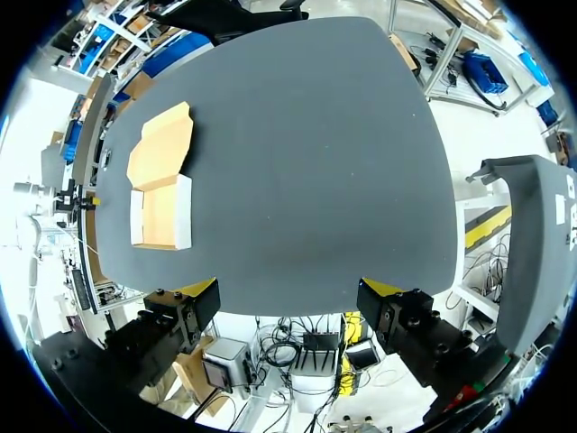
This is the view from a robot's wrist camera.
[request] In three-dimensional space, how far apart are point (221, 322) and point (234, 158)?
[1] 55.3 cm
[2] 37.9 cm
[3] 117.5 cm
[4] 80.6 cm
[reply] 3
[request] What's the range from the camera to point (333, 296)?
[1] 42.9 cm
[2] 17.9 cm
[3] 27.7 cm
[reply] 3
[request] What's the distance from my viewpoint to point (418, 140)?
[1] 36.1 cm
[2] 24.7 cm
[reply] 2
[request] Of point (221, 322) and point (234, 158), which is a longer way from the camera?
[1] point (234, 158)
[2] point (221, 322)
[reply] 2
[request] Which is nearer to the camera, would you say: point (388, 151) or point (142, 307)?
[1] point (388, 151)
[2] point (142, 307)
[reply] 1
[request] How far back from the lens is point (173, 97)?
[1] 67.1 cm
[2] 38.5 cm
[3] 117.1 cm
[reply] 2
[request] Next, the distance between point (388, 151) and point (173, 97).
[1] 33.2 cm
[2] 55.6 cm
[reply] 2
